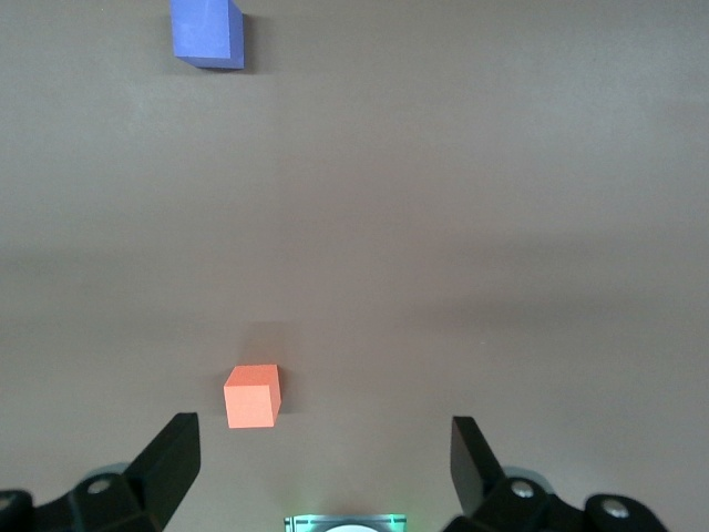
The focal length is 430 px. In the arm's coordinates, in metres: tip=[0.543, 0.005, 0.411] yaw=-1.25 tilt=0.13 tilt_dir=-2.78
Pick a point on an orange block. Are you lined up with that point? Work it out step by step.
Orange block: at (252, 390)
Spot straight below the gripper: (344, 237)
Gap right in the image ≈ -0.123 m
Gap up in the image ≈ -0.191 m
Image right, in the arm's axes = (cos(yaw), sin(yaw)) = (cos(-1.25), sin(-1.25)) = (0.315, -0.949)
Image up, in the arm's axes = (-sin(yaw), cos(yaw)) = (0.949, 0.315)
Move = gap right × image right + gap up × image up = -0.123 × (0.315, -0.949) + (-0.191) × (0.949, 0.315) = (-0.220, 0.057) m
Target = tip + move = (0.543, 0.005) + (-0.220, 0.057) = (0.323, 0.062) m
Length of the move = √((-0.220)² + 0.057²) = 0.227 m
Lined up (within 0.02 m)? 0.227 ≥ 0.02, so no
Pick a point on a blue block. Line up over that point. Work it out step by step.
Blue block: at (207, 27)
Spot straight below the gripper: (344, 237)
Gap right in the image ≈ -0.137 m
Gap up in the image ≈ 0.235 m
Image right, in the arm's axes = (cos(yaw), sin(yaw)) = (cos(-1.25), sin(-1.25)) = (0.315, -0.949)
Image up, in the arm's axes = (-sin(yaw), cos(yaw)) = (0.949, 0.315)
Move = gap right × image right + gap up × image up = -0.137 × (0.315, -0.949) + 0.235 × (0.949, 0.315) = (0.180, 0.204) m
Target = tip + move = (0.543, 0.005) + (0.180, 0.204) = (0.723, 0.209) m
Length of the move = √(0.180² + 0.204²) = 0.272 m
Already lined up (within 0.02 m)? 0.272 ≥ 0.02, so no
